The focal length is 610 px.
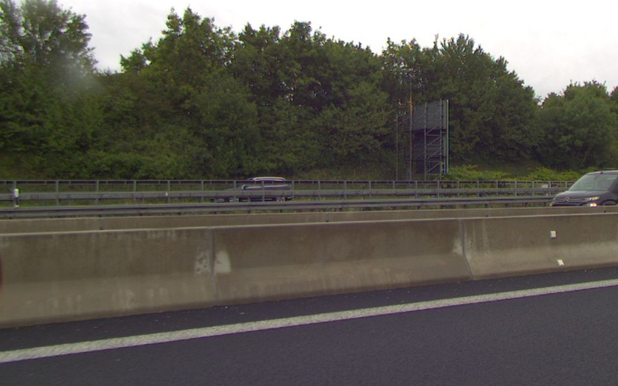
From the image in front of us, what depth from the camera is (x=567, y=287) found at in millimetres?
7447

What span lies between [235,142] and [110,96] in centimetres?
905

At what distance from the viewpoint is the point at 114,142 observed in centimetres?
4214

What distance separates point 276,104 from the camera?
50631mm

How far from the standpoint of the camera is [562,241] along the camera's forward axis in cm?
917

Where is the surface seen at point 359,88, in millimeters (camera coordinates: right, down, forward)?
(4240, -8354, 49951)

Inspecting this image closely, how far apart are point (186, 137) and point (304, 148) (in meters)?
9.19

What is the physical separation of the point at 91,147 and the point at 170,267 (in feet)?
122

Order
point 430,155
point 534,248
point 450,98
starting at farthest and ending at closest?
point 450,98 → point 430,155 → point 534,248

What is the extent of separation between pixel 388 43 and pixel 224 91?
64.8 ft

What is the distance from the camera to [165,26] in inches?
1940

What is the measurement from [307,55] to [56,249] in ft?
149

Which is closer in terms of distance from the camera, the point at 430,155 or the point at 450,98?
the point at 430,155

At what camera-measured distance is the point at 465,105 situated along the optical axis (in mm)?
54353

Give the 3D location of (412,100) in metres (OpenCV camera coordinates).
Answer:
(9.76, -8.35, 55.95)

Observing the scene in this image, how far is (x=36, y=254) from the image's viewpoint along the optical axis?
6055mm

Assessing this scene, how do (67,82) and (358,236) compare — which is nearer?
(358,236)

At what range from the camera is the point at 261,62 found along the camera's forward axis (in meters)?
49.8

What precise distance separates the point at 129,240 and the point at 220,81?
40629 mm

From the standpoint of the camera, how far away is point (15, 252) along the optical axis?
6009 millimetres

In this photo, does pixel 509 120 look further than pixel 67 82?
Yes

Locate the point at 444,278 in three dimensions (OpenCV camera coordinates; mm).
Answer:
(1799, 1089, 7988)

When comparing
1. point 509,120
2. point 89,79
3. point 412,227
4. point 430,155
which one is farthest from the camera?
point 509,120
